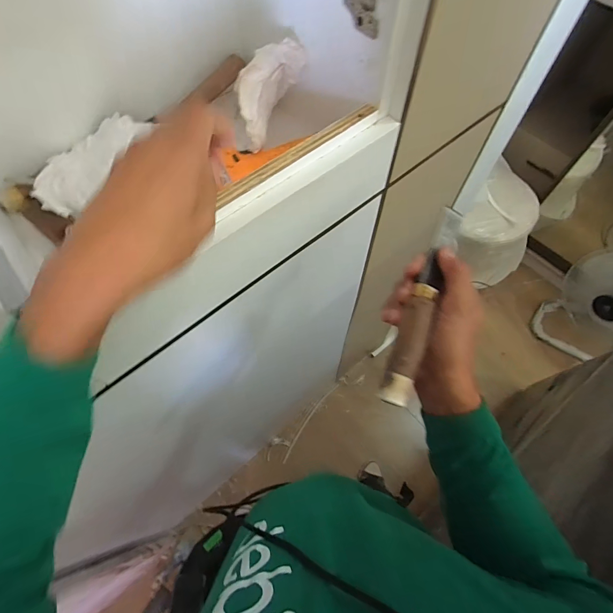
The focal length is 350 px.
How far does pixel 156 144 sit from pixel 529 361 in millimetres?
1847

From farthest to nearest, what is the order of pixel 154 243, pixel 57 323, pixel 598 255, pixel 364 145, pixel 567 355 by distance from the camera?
pixel 567 355, pixel 598 255, pixel 364 145, pixel 154 243, pixel 57 323

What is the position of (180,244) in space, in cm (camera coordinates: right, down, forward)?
(-8.4, -4.1, 23.1)

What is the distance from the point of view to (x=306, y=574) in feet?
0.95

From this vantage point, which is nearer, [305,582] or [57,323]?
[57,323]

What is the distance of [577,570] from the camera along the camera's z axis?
323 mm

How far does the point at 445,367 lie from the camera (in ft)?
1.06

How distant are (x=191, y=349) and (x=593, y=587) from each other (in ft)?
1.64

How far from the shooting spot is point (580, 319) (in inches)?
59.62

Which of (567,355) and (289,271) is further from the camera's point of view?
(567,355)

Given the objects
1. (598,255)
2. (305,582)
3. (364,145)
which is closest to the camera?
(305,582)

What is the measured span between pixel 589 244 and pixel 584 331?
414mm

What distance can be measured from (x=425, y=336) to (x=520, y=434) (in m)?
0.77

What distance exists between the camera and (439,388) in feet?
1.10

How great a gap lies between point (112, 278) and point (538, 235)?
7.174 feet

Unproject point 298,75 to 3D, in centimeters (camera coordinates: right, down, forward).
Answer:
(-1.1, -30.3, 45.7)

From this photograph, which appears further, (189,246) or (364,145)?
(364,145)

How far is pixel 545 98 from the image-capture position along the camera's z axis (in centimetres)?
150.4

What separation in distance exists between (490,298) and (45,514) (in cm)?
176.1

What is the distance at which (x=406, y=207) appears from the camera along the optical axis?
0.83 m

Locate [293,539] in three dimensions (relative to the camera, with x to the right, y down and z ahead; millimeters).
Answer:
(-13, 233, 347)

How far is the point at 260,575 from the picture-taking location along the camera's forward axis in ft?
0.99

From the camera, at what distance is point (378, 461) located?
1.41 metres
